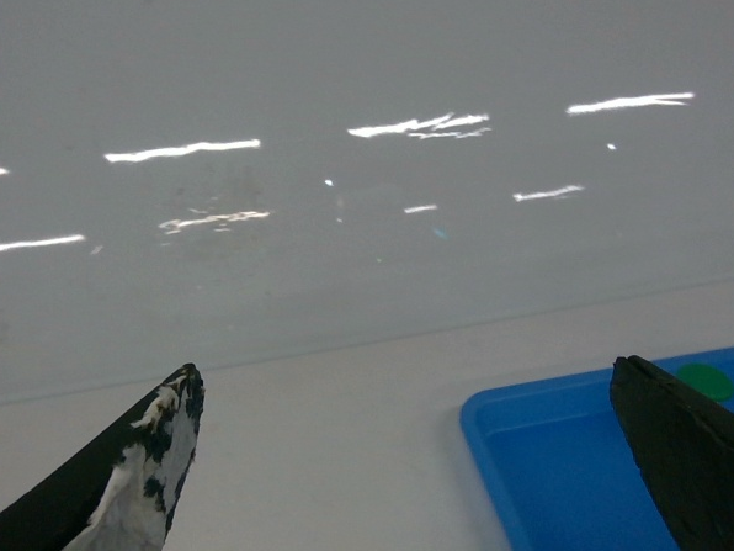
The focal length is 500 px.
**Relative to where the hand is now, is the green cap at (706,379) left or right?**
Right

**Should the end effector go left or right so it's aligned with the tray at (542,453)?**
Right

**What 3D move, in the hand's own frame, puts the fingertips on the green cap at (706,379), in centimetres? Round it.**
25cm right, then 20cm down, then 21cm forward

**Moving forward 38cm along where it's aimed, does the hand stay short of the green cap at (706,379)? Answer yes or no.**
No

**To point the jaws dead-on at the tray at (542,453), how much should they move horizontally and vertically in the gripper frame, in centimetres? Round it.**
14cm right, then 27cm down

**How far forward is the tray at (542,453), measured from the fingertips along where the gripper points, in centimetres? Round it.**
Roughly 21cm

